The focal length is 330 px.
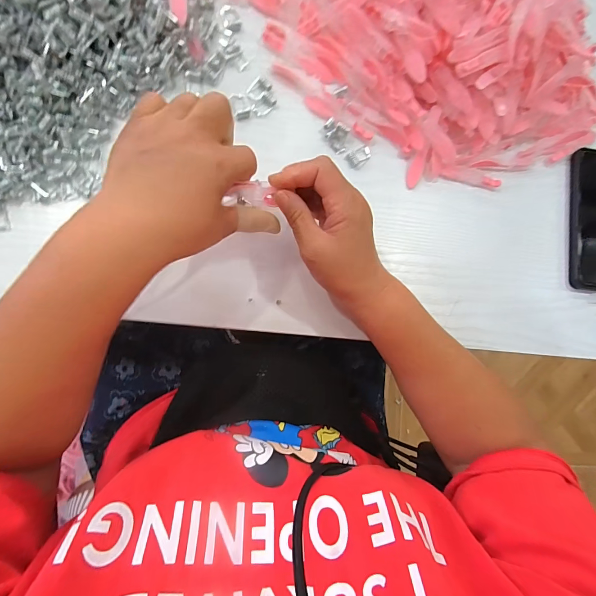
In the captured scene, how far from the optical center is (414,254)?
1.151 ft

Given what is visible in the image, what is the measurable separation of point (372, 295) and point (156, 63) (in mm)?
281

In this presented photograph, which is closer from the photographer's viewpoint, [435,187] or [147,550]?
[147,550]

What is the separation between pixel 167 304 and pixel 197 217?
11.5 cm

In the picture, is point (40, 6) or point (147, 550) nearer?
point (147, 550)

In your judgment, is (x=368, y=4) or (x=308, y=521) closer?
(x=308, y=521)

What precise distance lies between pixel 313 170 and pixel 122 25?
222 millimetres

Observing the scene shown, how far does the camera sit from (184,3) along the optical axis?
0.310 m

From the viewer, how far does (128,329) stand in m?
0.462

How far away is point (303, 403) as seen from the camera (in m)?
0.355

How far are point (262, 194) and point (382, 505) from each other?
0.250 meters

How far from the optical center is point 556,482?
0.233 m

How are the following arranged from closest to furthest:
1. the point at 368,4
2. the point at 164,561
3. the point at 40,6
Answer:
the point at 164,561, the point at 40,6, the point at 368,4

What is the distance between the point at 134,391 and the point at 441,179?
0.442 m

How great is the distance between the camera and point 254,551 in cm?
20.1

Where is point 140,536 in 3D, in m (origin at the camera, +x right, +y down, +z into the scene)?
(-0.096, 0.146, 0.193)

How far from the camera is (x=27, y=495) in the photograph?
0.215 metres

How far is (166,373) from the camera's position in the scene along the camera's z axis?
1.455 feet

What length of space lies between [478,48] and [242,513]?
442 mm

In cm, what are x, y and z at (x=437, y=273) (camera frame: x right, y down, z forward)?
(14.6, -2.3, 34.9)

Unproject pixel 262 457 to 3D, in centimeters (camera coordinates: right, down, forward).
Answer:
(-2.8, 12.5, 24.9)

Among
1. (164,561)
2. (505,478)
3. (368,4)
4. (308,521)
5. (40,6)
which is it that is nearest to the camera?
(164,561)

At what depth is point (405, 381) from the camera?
0.292 m
